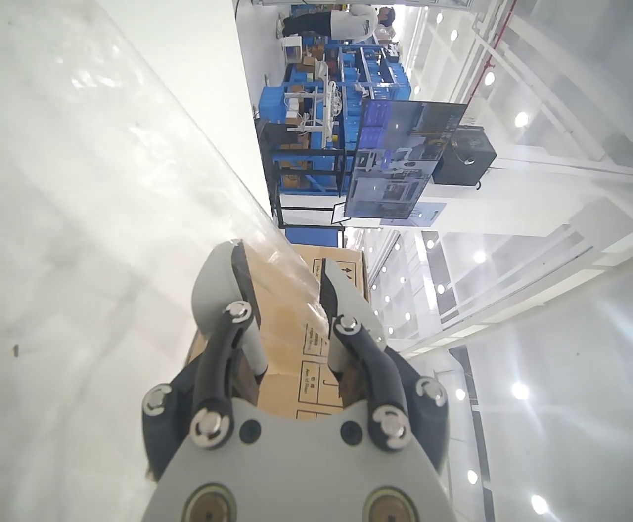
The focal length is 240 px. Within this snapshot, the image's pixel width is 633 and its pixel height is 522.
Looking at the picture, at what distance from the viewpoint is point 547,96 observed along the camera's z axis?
3.076 meters

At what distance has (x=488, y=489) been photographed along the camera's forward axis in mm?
3827

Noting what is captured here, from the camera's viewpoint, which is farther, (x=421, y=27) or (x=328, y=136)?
(x=421, y=27)

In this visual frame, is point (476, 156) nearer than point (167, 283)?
No

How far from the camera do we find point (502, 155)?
3.505 metres

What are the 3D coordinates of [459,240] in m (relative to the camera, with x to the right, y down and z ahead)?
(3.207, -0.496, 4.739)

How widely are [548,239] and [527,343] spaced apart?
6.118ft

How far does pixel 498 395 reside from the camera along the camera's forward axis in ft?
13.895

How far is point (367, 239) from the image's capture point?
5.902m

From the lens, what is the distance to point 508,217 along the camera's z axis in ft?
11.392

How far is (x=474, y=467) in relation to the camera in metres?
4.176

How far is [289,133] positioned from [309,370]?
8.552 feet

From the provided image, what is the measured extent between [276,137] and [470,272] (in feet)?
15.540

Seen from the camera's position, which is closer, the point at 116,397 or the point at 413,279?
the point at 116,397

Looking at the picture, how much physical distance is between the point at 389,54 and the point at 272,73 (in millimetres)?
2595

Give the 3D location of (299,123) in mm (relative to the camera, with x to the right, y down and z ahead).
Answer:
(-29, -1589, 2624)

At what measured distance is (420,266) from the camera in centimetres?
546.7

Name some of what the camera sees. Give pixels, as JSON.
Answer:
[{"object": "box", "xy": [293, 315]}]
